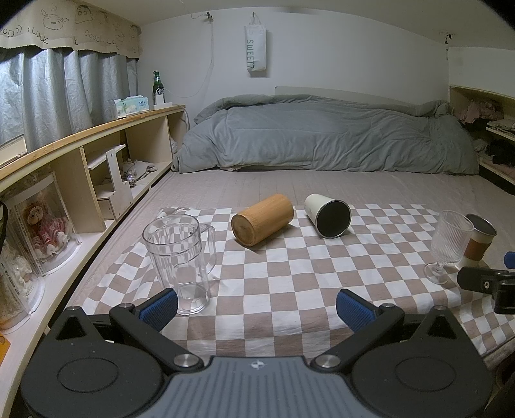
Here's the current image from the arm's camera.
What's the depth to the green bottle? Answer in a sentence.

The camera sees the green bottle at a depth of 46 inches.

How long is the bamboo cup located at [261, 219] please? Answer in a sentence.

Based on the photo, the length of the bamboo cup located at [261, 219] is estimated at 5 inches.

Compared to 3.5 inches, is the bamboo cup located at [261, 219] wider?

no

